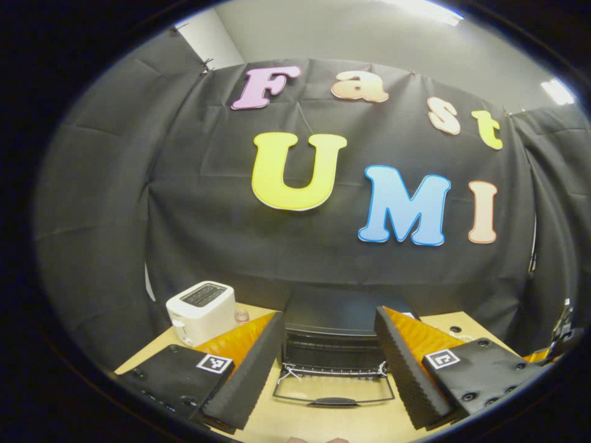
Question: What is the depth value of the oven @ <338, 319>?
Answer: Estimated at 39.6 centimetres.

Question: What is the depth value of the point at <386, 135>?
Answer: Estimated at 63.2 centimetres.

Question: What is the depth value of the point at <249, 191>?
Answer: Estimated at 70.3 centimetres.

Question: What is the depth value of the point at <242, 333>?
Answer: Estimated at 10.4 centimetres.

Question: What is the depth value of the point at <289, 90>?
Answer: Estimated at 68.8 centimetres.

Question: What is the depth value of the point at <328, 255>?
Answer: Estimated at 69.4 centimetres.

